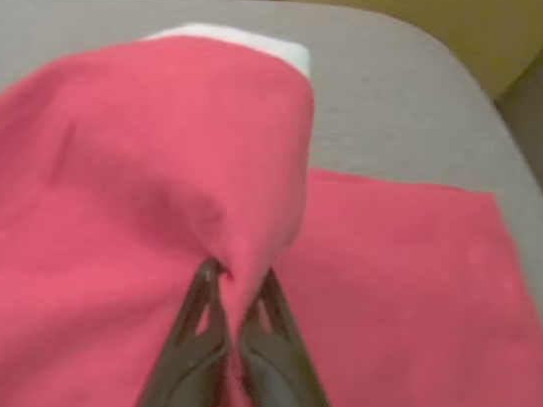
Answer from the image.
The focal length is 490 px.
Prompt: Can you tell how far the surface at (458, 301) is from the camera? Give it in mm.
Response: 240mm

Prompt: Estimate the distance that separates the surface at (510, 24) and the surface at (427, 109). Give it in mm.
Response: 257mm

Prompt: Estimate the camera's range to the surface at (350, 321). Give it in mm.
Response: 220mm

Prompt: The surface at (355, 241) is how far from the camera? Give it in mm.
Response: 241mm

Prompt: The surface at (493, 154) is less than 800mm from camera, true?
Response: yes

